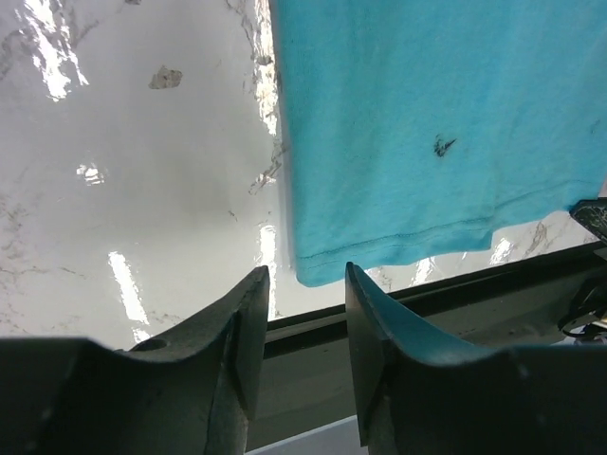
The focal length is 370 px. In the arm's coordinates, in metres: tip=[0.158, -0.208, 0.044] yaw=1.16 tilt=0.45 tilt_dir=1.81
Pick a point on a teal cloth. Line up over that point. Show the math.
Teal cloth: pixel (389, 81)
Going straight down, the gripper lands at: (276, 225)
Error right in the image ≈ 0.049 m
Error up in the image ≈ 0.064 m
Image right, in the arm's axes = (cos(yaw), sin(yaw)) = (cos(1.16), sin(1.16)) = (0.399, 0.917)
Image up, in the arm's axes = (-sin(yaw), cos(yaw)) = (-0.917, 0.399)
Move = error right × image right + error up × image up = 0.049 × (0.399, 0.917) + 0.064 × (-0.917, 0.399) = (-0.039, 0.070) m
Target = tip + move = (0.158, -0.208) + (-0.039, 0.070) = (0.119, -0.138) m
Distance to move = √((-0.039)² + 0.070²) = 0.080 m
Already lined up (within 0.02 m)? 0.080 ≥ 0.02, so no
